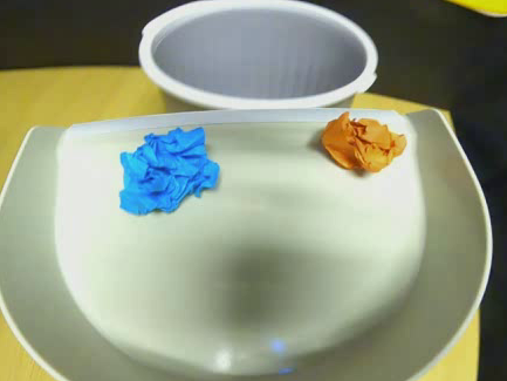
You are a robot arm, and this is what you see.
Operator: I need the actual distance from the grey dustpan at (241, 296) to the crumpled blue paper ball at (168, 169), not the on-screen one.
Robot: 0.074 meters
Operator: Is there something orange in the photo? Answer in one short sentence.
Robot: Yes, there is an orange piece of paper.
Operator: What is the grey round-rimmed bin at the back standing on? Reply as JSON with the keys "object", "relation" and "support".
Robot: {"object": "grey bin", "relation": "on", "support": "light wooden table"}
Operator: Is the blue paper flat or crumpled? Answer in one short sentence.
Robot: The blue paper is crumpled.
